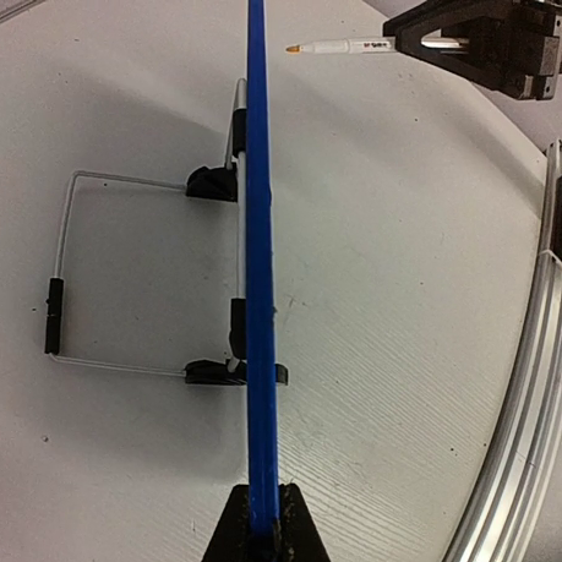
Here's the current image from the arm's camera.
A shout from the camera bounces off each object. Which of the blue strip at (262, 403) or the marker at (371, 43) sends its echo back quicker? The blue strip.
If the marker at (371, 43) were moved across to the opposite side of the gripper, which way would it go in the image, right or left? Left.
Seen from the camera, does reaching the marker at (371, 43) from its right put the hand between the blue strip at (262, 403) and the marker at (371, 43)? No.
At a constant speed, which of the blue strip at (262, 403) or the marker at (371, 43) would the camera reach sooner if heading straight for it? The blue strip.
With y pointing up, when moving the mouse from the marker at (371, 43) to the blue strip at (262, 403), is the vertical offset positive or negative? Negative.
If this picture were rotated 90 degrees clockwise, which of the blue strip at (262, 403) or the marker at (371, 43) would be further left? The blue strip.
